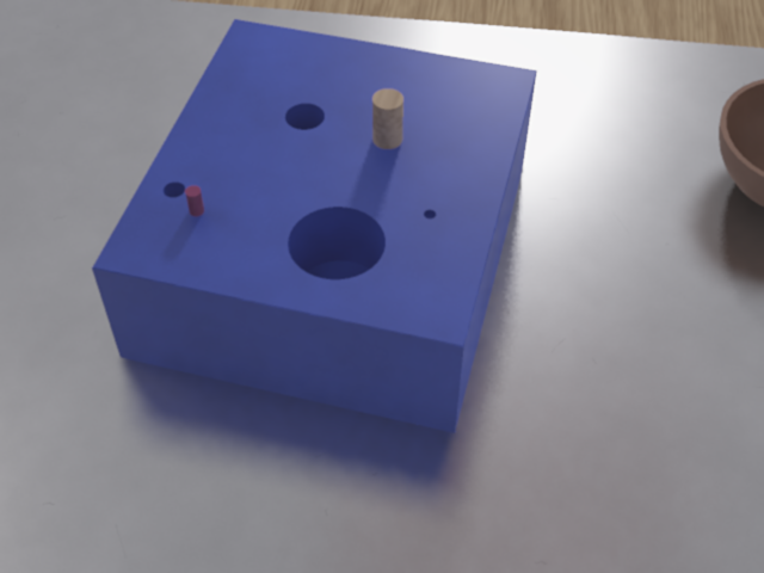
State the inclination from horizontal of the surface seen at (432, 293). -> approx. 0°
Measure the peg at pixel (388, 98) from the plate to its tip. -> approx. 1.0 inches
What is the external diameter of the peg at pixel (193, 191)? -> approx. 0.3 inches
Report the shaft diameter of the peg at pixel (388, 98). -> approx. 0.6 inches
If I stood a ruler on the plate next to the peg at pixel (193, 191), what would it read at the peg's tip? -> approx. 0.5 inches
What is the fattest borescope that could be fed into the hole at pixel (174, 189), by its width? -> approx. 0.4 inches
